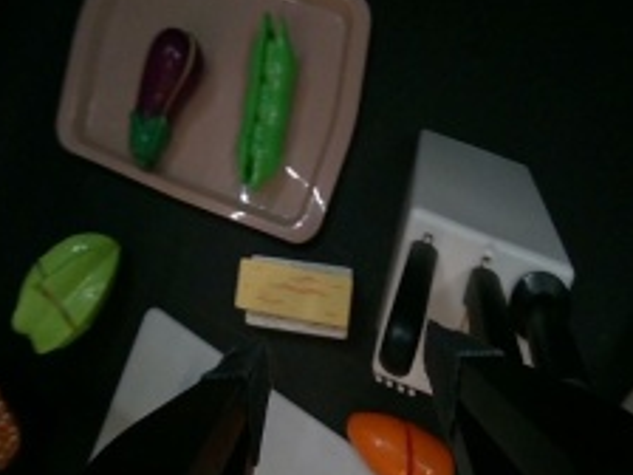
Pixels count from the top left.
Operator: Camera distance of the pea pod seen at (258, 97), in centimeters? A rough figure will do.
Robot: About 31 centimeters
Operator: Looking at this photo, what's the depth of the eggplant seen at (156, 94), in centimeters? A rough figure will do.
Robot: About 32 centimeters
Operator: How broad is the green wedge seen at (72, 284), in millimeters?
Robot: About 51 millimeters
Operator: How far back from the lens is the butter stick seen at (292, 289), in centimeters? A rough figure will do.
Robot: About 30 centimeters
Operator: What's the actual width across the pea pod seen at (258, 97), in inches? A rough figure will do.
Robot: About 1 inch
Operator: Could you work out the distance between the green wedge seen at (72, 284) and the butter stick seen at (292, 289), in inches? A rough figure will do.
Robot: About 6 inches
